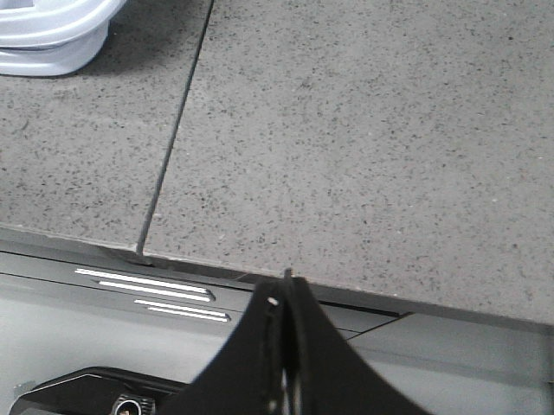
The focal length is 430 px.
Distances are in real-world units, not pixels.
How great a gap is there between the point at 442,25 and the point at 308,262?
0.725 ft

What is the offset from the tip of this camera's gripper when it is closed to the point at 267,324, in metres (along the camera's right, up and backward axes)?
(-0.004, 0.005, 0.028)

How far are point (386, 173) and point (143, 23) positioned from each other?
0.220m

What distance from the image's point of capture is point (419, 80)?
0.319 m

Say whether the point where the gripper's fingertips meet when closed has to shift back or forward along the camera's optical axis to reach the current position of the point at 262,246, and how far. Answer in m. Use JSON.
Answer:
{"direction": "forward", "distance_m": 0.153}

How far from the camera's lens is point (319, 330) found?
0.086 metres

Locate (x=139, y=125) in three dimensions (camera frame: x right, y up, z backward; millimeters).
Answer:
(-95, 51, -302)

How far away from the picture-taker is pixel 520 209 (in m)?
0.281

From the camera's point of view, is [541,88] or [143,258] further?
[541,88]

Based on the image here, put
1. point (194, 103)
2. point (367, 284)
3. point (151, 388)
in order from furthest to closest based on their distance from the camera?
point (151, 388)
point (194, 103)
point (367, 284)

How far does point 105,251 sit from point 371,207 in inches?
7.06

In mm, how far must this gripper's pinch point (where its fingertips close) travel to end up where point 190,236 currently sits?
165

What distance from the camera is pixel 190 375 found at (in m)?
0.988

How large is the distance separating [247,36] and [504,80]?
0.643ft

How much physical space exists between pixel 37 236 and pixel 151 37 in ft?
0.551

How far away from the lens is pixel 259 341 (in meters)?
0.082

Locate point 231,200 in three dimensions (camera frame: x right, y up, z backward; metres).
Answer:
(-0.028, -0.002, -0.281)

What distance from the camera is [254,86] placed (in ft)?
1.034

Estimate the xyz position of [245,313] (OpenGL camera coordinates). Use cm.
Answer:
(-0.6, -2.6, -9.4)

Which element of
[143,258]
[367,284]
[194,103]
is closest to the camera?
[367,284]

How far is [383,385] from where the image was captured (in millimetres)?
68

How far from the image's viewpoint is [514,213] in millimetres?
280

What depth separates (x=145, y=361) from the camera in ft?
3.273

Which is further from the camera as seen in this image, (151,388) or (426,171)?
(151,388)

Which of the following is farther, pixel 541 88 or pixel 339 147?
pixel 541 88

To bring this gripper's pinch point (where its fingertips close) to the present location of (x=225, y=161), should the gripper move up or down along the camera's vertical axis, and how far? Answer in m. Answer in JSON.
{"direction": "up", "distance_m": 0.057}

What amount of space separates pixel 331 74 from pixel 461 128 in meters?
0.101
